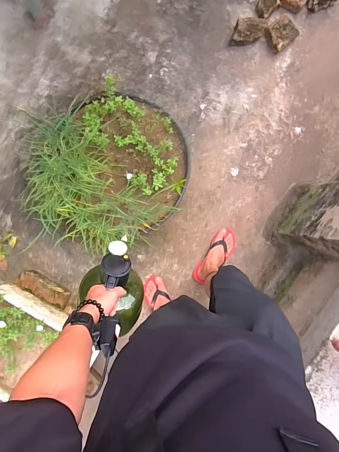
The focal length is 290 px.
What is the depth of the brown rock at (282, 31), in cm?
130.5
